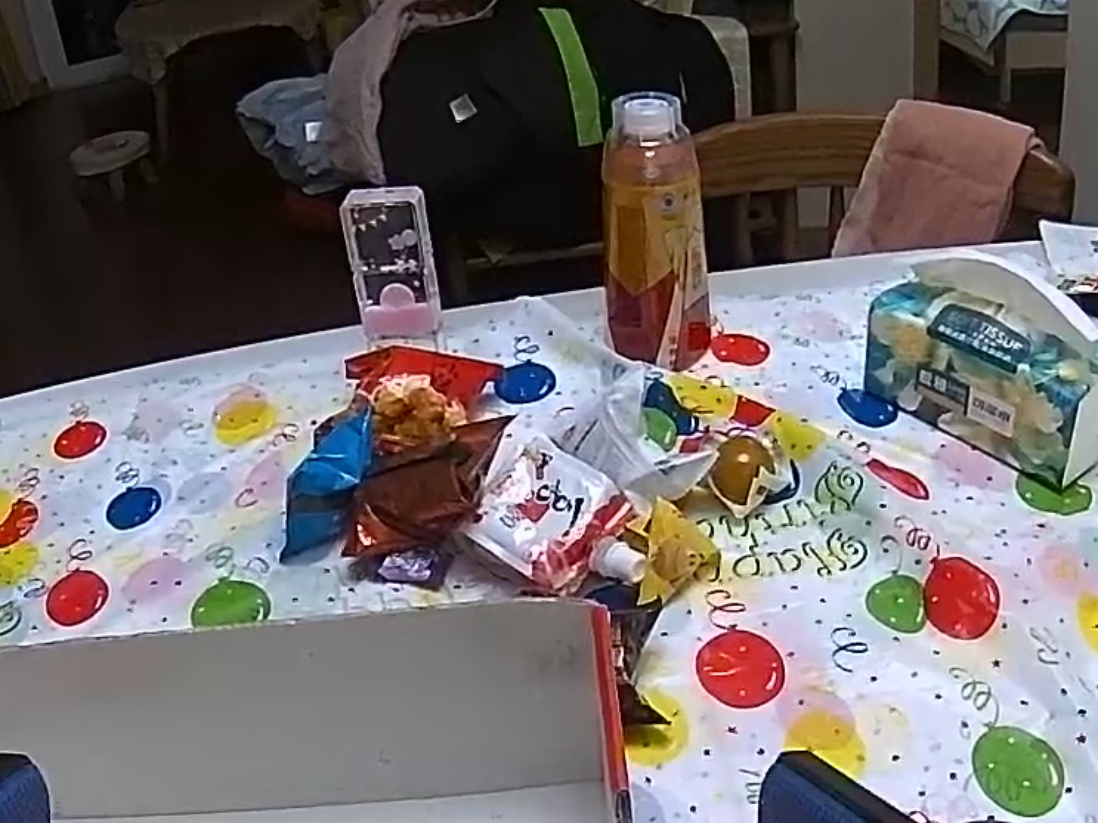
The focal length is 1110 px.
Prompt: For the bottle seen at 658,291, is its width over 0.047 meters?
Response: Yep.

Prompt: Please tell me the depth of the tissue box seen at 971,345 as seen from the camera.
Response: 58.5 centimeters.

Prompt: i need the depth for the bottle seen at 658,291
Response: 69.8 centimeters.

